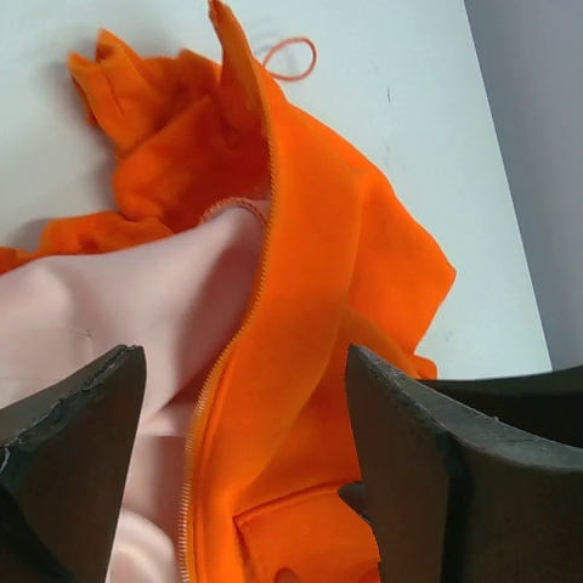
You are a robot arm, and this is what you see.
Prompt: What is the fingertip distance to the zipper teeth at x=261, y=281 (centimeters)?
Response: Around 7.7 cm, I'd say.

